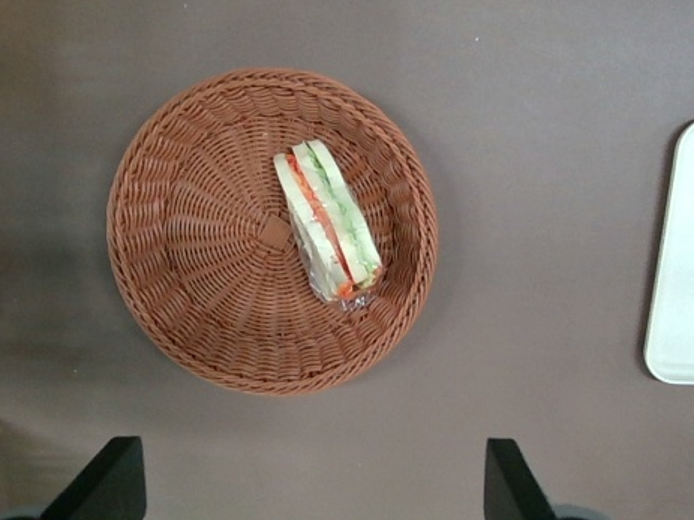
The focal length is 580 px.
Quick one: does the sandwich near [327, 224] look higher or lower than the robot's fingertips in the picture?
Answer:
The sandwich near [327, 224] is higher in the picture.
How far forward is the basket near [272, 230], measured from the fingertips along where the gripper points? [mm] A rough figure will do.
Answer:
Approx. 395 mm.
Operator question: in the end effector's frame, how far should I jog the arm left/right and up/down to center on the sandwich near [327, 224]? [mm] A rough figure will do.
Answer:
To line the gripper up with the sandwich near [327, 224] in its own frame, it should move 14 mm to the left and 30 mm up.
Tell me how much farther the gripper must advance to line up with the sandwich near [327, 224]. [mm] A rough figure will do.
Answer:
316 mm from the fingertips.
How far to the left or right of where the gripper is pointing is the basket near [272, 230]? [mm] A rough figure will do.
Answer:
71 mm to the left to line up with the basket near [272, 230].
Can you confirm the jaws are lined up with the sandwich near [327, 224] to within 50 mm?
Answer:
yep
